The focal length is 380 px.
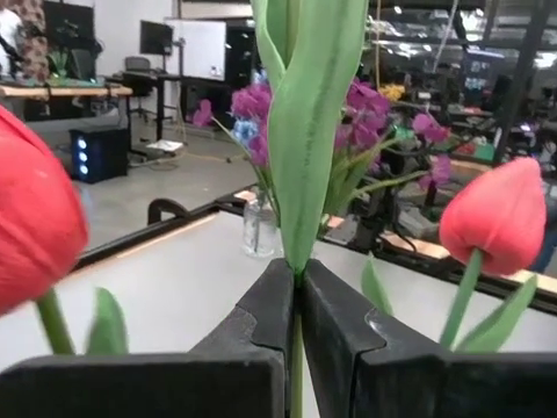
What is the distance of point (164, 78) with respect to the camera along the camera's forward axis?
4522 mm

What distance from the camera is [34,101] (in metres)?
3.32

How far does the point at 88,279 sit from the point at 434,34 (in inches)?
185.48

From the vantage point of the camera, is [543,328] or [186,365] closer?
[186,365]

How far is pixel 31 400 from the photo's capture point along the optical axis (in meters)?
0.04

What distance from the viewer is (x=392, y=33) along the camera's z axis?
439.3cm

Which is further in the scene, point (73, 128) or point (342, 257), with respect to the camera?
point (73, 128)

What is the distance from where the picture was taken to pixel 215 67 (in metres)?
5.42

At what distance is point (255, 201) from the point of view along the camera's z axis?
706 mm

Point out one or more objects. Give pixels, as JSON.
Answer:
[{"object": "green tulip stem", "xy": [295, 174]}]

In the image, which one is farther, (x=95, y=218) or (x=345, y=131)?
(x=95, y=218)

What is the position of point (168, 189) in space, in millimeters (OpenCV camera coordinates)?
(-1114, -194, 3768)

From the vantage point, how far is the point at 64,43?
361.1cm

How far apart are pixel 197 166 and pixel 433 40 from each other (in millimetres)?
3086

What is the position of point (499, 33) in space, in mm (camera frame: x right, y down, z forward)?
(2337, -1862, 4071)

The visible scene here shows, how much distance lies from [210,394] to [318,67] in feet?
0.27

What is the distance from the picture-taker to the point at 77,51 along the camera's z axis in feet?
12.30

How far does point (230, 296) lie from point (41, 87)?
351.6cm
